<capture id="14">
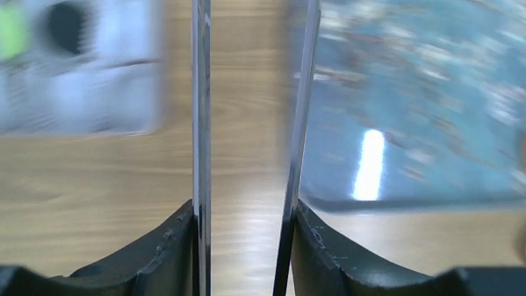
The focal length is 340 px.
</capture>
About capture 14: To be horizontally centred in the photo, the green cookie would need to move right.
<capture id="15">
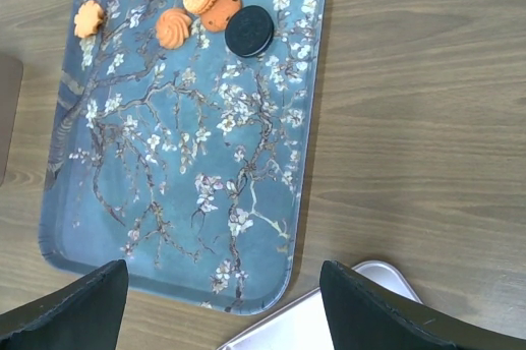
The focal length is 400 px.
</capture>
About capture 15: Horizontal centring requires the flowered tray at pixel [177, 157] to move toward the right.
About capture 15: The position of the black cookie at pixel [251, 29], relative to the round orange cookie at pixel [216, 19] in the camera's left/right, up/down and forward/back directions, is 3.2 centimeters to the right, 1.9 centimeters down and 2.1 centimeters back.
